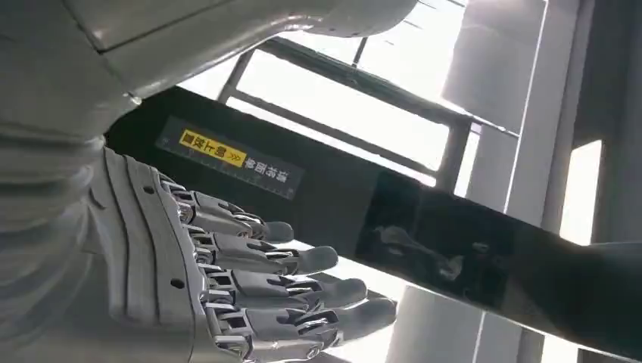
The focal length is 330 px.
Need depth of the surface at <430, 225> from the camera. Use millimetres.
~499 mm
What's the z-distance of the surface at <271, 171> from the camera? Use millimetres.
~483 mm
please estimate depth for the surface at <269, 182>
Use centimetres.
~47.9 cm
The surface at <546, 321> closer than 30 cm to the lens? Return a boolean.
False
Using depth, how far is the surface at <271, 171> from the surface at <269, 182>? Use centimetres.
~1.7 cm
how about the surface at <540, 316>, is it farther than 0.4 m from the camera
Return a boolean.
True
